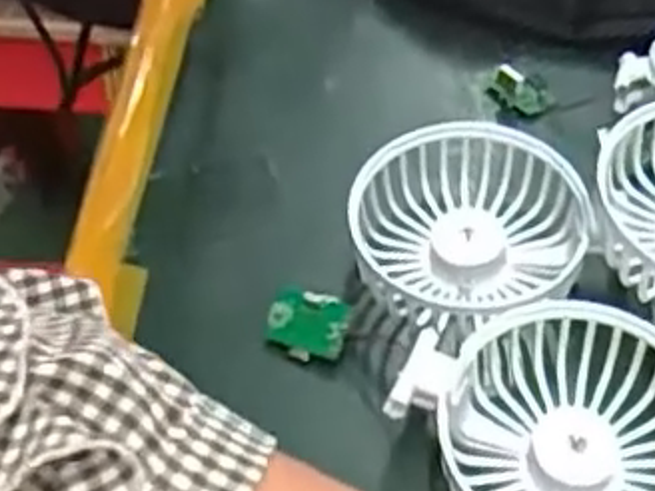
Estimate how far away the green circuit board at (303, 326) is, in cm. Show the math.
Edge pixels: (265, 326), (349, 326)
True size ≈ 3.1 cm
Size in pixels = 349 - 265 = 84 px
Focal length ≈ 1120 px
Depth = focal length * true size / size in pixels = 1120 * 3.1 / 84 = 41.3 cm
